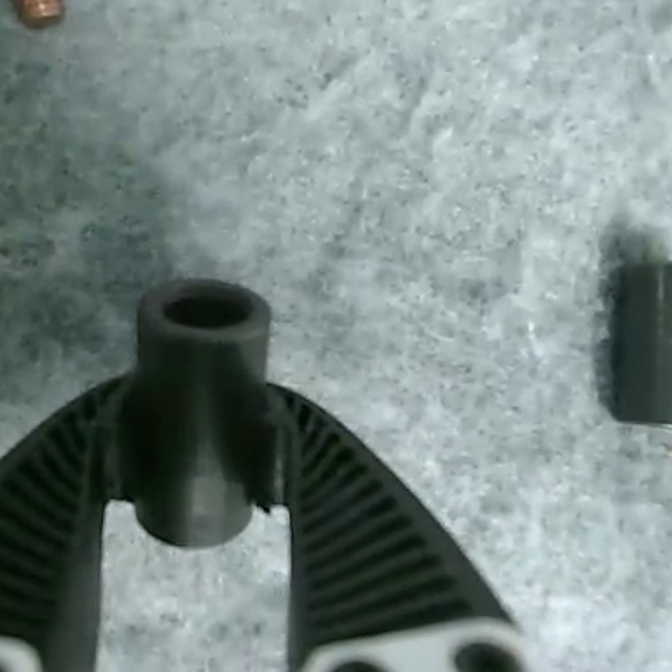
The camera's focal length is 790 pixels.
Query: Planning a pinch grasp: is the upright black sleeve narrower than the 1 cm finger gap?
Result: No.
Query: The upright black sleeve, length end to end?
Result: 3.8 cm.
